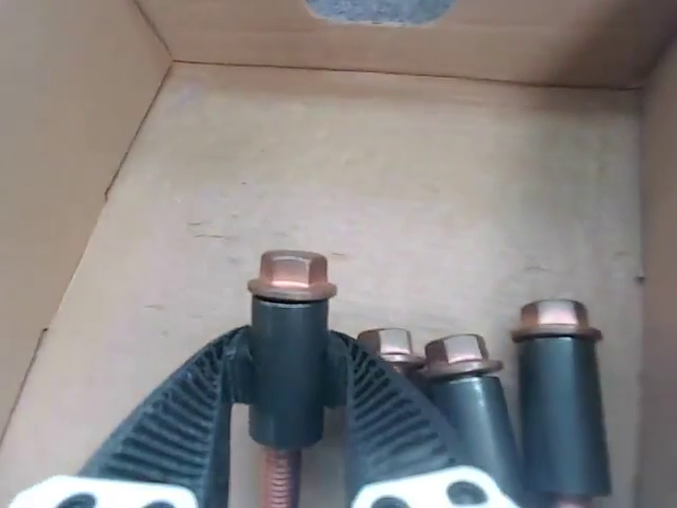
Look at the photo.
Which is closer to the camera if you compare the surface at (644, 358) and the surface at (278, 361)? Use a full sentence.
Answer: Of the surface at (644, 358) and the surface at (278, 361), the shallower in depth is the surface at (278, 361).
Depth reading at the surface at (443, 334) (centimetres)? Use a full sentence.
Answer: Measured from the camera, the surface at (443, 334) is 15 centimeters away.
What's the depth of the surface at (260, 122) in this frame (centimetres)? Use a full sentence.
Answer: The z-distance from the camera to the surface at (260, 122) is 20 centimeters.
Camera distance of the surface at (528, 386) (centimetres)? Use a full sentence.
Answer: In this image, the depth of the surface at (528, 386) is roughly 13 centimeters.
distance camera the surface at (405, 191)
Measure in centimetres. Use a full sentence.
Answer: Seen from the camera, the surface at (405, 191) lies at a depth of 18 centimeters.
